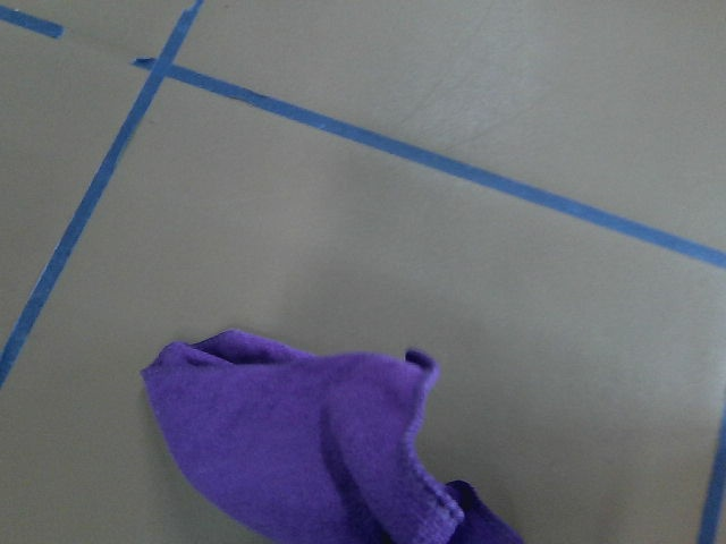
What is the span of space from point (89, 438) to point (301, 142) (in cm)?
22.5

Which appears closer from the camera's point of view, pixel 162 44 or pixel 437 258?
pixel 437 258

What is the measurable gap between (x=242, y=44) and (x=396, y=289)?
206 mm

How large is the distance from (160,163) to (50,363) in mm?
142

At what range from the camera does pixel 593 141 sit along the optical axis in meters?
0.36

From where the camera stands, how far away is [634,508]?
12.13 inches

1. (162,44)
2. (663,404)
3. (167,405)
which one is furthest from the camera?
(162,44)

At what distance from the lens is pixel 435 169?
13.95 inches

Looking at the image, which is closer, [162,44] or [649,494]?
[649,494]

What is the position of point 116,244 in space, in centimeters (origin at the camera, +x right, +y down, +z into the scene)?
(-15.8, -1.7, 33.4)

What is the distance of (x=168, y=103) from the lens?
358mm

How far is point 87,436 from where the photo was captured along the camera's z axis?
30.6cm

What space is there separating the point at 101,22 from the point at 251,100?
0.405 feet

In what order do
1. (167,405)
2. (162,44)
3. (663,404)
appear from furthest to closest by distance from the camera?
(162,44) → (663,404) → (167,405)

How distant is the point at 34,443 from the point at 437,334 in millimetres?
247

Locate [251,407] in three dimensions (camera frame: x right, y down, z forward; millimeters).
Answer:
(-62, 76, 288)

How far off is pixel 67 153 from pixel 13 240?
66mm

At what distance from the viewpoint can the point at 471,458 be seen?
310 mm

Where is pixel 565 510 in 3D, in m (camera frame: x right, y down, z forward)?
(0.119, 0.141, 0.307)

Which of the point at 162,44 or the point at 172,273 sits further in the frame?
the point at 162,44

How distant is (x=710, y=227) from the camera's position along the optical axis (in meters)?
0.35

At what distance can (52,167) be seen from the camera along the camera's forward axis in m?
0.34

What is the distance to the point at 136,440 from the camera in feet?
1.00
